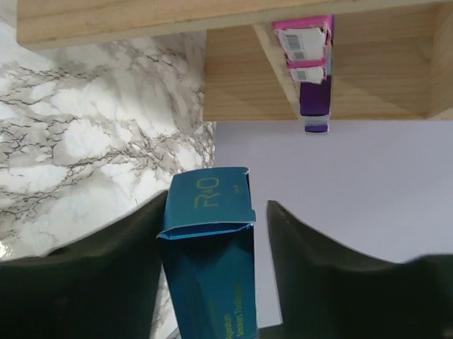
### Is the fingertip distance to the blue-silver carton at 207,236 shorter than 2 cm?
no

